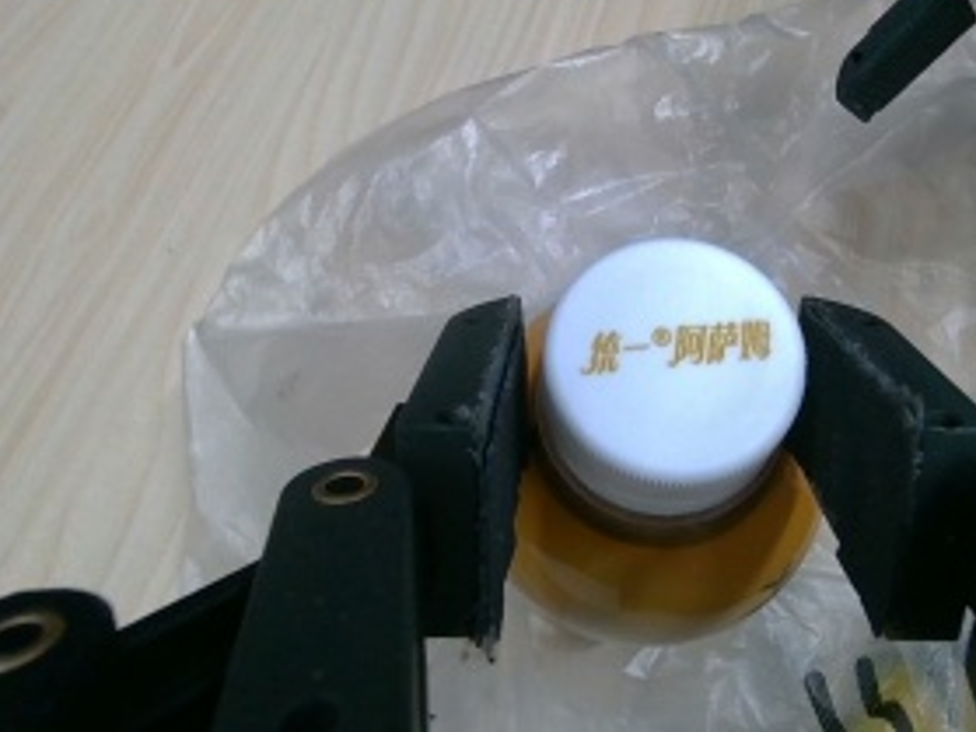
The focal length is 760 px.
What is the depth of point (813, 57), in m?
0.277
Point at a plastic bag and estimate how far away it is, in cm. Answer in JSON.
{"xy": [680, 134], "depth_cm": 26.2}
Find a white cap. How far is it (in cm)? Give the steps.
Position in the image: (673, 351)
Edges: (671, 239), (671, 513)
Apparent span = 513 - 239 = 274 px
Physical span ≈ 3.0 cm
Distance = focal length · physical span / apparent span = 760 · 3.0 / 274 = 8.3 cm
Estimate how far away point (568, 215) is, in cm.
24.5
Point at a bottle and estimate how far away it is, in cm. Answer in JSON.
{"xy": [669, 513], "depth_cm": 8.5}
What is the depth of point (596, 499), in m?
0.086
